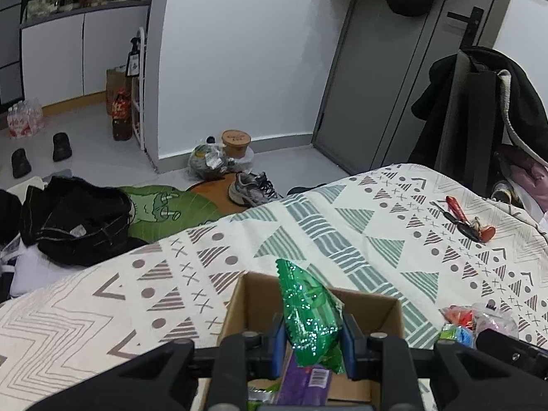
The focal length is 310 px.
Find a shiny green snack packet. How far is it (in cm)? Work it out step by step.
Position in the image: (308, 316)
Edge pixels: (284, 319), (343, 311)
Size in pixels = √((343 − 284)² + (319 − 311)²) = 60 px
Actual size ≈ 2.8 cm
Depth = focal length × actual size / size in pixels = 310 × 2.8 / 60 = 14.5 cm
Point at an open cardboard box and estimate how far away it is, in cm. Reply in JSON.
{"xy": [252, 299], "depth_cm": 30.4}
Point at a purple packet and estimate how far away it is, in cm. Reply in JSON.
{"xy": [306, 382], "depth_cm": 26.6}
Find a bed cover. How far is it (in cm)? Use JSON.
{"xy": [360, 220], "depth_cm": 54.4}
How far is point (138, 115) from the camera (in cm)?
128.8
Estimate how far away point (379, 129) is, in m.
1.439
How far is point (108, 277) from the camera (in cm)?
33.4
